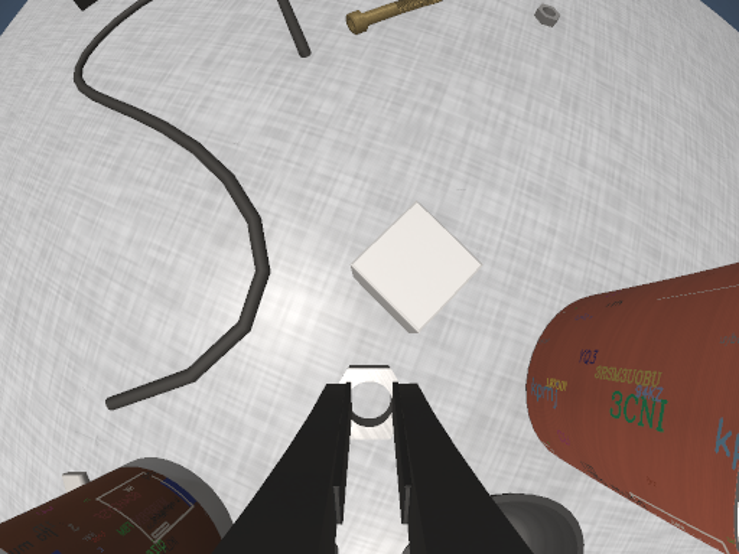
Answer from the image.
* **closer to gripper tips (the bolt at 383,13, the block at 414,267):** the block
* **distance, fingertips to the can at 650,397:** 7.4 centimetres
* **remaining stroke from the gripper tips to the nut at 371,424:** 1.9 centimetres
